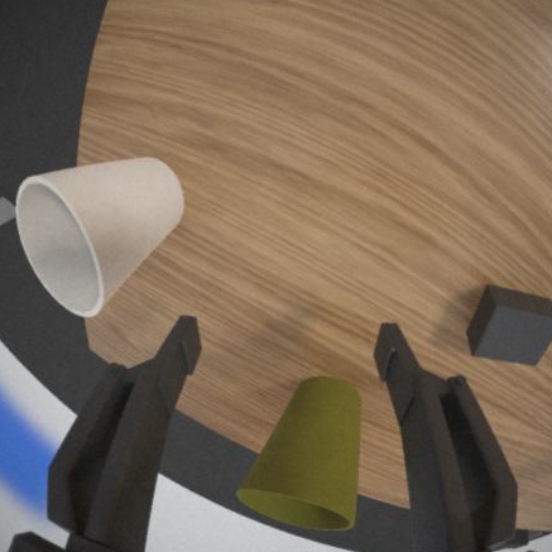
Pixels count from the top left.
Input: Which is nearer in depth, the block seen at [513, 326] or the cup seen at [311, 459]?
Output: The block.
Input: How do the spot at [447, 214] and the spot at [57, 78] compare, which is closer to the camera?
Output: The spot at [447, 214].
Input: Pick the farther one: the spot at [383, 6] or the spot at [133, 67].
Output: The spot at [133, 67].
Input: Which is more close to camera, the spot at [325, 17] or the spot at [433, 324]?
Output: The spot at [325, 17].
